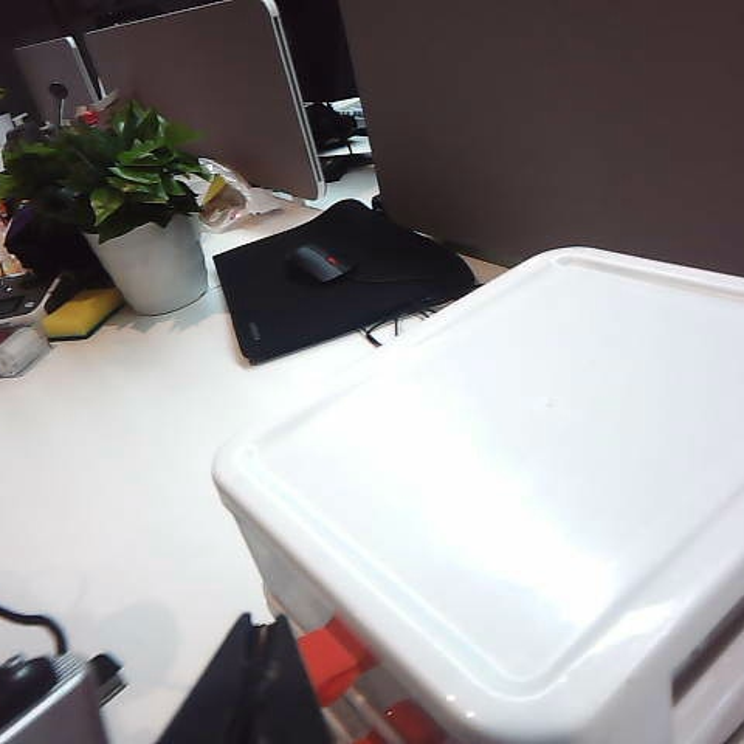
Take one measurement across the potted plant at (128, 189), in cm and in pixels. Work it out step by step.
Actual span ≈ 19.8 cm
Endpoints: (88, 241), (180, 124)
Span in the image = √((180 − 88)² + (241 − 124)²) = 149 px
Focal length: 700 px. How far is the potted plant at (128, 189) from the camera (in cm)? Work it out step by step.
Depth = focal length × actual span ÷ span in the image = 700 × 19.8 ÷ 149 = 93.0 cm
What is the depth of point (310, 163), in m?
1.220
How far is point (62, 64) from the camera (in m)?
2.577
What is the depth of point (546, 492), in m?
0.167
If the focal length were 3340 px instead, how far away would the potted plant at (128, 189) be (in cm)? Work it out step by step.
Depth = focal length × actual span ÷ span in the image = 3340 × 19.8 ÷ 149 = 443.8 cm
